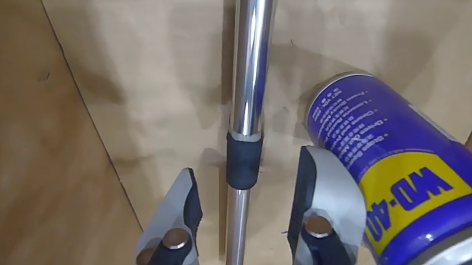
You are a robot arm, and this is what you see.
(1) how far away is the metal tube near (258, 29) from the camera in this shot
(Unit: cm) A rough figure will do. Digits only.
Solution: 11
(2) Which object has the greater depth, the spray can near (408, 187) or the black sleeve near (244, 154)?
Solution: black sleeve
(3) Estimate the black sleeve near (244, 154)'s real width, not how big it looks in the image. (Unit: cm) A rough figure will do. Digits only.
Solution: 2
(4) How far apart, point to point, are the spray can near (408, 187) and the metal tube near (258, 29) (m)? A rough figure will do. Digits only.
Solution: 0.08
